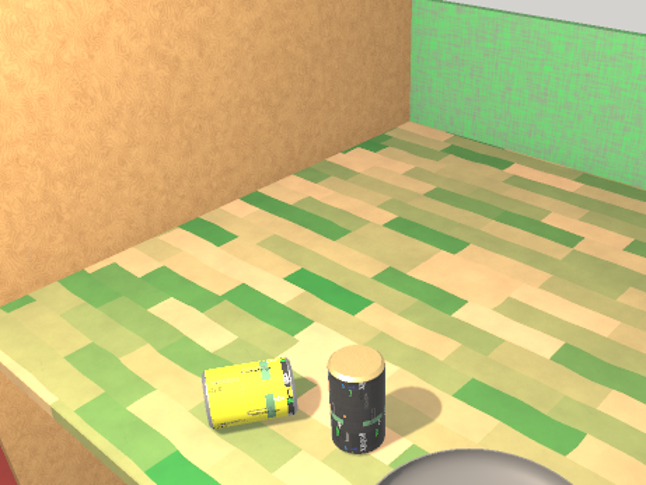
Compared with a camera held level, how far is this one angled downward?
30°
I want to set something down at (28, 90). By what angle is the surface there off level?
90°
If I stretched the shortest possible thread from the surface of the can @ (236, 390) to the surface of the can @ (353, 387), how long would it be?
46 millimetres
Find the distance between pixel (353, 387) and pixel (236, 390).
158 millimetres
